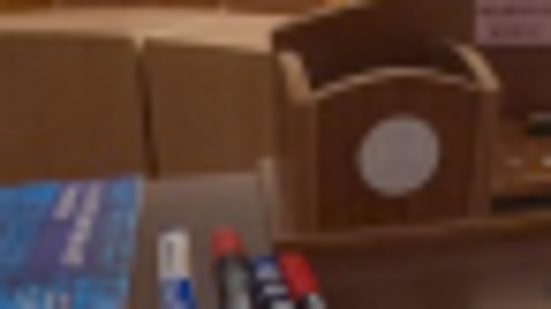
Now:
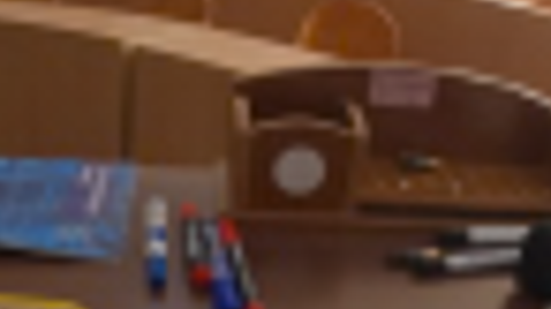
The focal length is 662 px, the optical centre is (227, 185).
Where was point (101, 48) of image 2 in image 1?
[109, 47]
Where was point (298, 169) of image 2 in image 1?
[398, 154]
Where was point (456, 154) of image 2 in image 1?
out of view
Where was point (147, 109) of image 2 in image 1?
[165, 109]
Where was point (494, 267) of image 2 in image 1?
out of view
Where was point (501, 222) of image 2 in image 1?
out of view
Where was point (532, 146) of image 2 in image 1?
out of view
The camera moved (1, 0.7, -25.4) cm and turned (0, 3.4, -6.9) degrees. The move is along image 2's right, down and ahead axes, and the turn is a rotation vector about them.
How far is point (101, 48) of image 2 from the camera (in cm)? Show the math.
Same point in image 1: (109, 47)
Lens distortion: small
Without the rotation = (109, 47) rotated by (0, -3.4, 6.9) degrees = (86, 30)
Parallax in y = 30 − 48 = -18 px
Pixels from centre = 30 − 185 = -155 px
Depth = (focal length × move down − pixels from centre × move ahead) ÷ parallax = (662 × 0.7 − (-155) × (-25.4)) ÷ (-18) = (463.4 − 3937) ÷ (-18) = -3473.6 ÷ (-18) = 193.0 cm
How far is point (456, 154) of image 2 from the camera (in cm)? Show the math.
Same point in image 1: out of view, so can't triangulate
Depth by eye ≈ 74.7 cm
